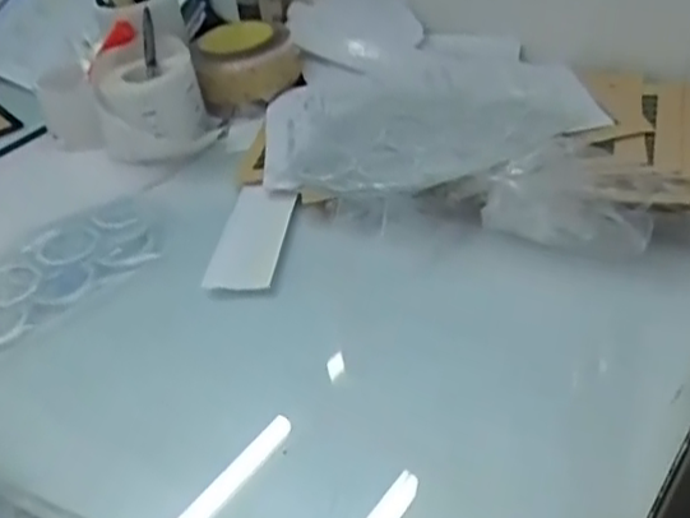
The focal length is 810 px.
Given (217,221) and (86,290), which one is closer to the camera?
(86,290)

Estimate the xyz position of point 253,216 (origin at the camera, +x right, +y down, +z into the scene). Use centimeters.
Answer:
(-7.6, -3.5, 66.9)

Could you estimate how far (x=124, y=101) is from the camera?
30.51 inches

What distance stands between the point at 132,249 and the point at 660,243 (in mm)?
401

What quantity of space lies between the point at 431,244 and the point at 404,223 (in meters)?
0.03

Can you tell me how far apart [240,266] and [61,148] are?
357 mm

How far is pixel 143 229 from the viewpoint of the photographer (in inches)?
26.58

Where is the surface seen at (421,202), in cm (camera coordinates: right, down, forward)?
(6.0, -4.5, 63.2)

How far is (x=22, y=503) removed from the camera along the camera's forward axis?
0.46m

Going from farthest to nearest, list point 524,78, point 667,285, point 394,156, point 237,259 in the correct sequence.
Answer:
1. point 524,78
2. point 394,156
3. point 237,259
4. point 667,285

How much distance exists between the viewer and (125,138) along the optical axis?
789mm

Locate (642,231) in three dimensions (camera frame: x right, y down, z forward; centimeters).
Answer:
(19.9, -1.8, 53.6)

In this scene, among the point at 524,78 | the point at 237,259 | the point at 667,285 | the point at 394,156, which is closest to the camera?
the point at 667,285

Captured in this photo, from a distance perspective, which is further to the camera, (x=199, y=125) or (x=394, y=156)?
(x=199, y=125)

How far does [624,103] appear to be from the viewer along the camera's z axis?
2.437 feet

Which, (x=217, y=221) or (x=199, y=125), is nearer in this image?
(x=217, y=221)

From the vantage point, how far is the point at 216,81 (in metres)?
0.88

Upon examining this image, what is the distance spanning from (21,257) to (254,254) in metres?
0.20

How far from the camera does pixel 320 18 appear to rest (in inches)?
38.95

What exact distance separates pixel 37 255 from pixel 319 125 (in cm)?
28.5

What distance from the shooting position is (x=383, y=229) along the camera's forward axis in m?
0.60

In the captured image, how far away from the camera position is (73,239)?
2.222ft

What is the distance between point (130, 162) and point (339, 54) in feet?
1.06
